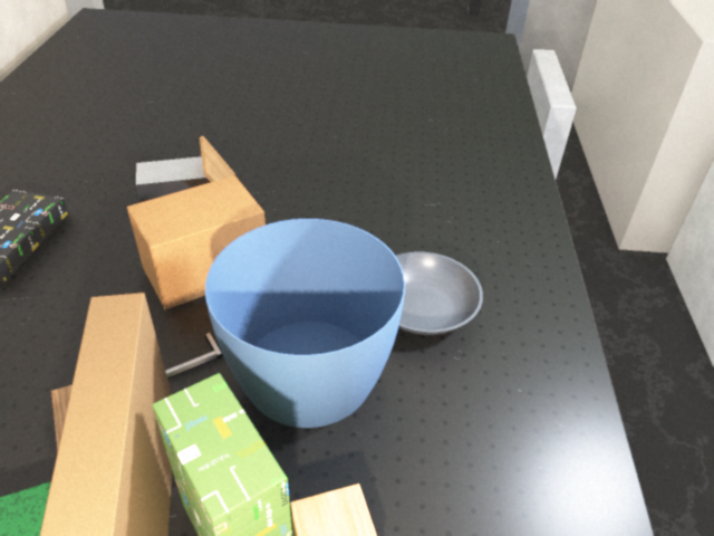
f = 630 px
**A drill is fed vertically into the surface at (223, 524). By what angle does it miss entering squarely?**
90°

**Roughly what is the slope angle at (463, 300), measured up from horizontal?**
40°

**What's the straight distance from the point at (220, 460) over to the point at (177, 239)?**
29.8cm

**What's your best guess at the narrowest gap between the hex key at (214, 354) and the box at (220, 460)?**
12.9cm

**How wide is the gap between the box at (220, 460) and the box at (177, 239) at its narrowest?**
22.1cm

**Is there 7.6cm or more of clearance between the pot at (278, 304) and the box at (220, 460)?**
no

